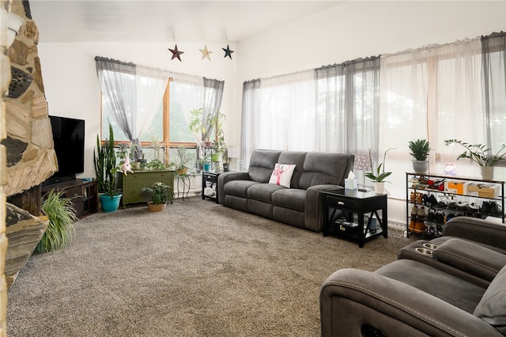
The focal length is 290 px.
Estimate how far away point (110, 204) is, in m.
4.684
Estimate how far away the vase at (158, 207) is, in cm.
476.2
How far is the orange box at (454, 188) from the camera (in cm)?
317.4
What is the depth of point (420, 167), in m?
3.502
